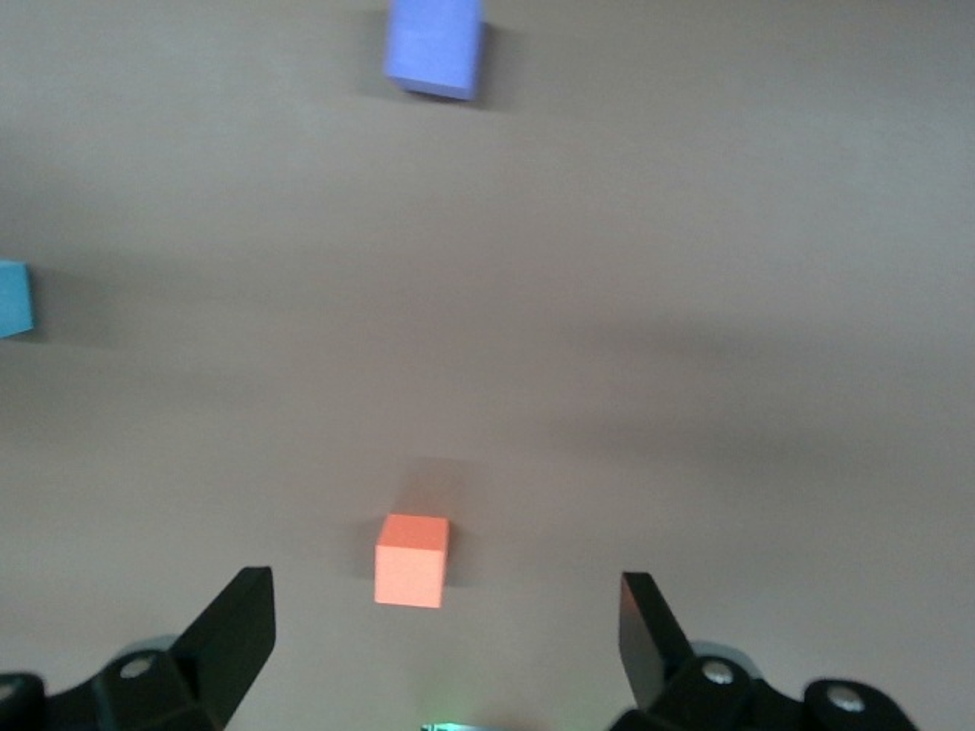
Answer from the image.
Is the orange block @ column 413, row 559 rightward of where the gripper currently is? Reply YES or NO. NO.
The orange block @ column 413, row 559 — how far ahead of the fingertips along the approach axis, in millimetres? Roughly 362 millimetres.
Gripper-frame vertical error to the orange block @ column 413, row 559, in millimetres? Down 159 millimetres.
